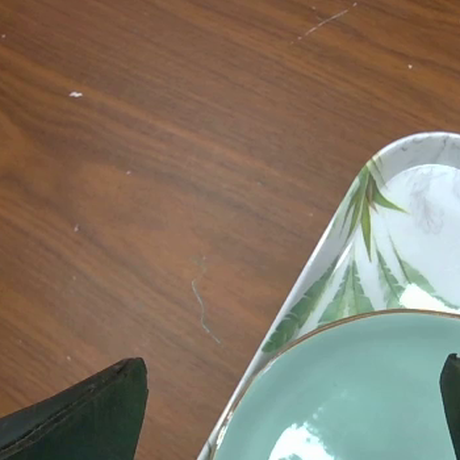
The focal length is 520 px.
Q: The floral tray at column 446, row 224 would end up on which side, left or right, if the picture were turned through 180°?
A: left
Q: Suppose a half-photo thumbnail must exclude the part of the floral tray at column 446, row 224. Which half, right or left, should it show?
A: left
